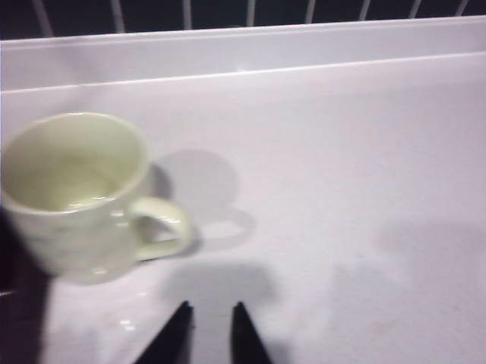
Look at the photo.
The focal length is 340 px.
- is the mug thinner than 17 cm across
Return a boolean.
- true
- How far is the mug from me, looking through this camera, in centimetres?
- 28.6 cm
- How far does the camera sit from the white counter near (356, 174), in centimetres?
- 34.9 cm
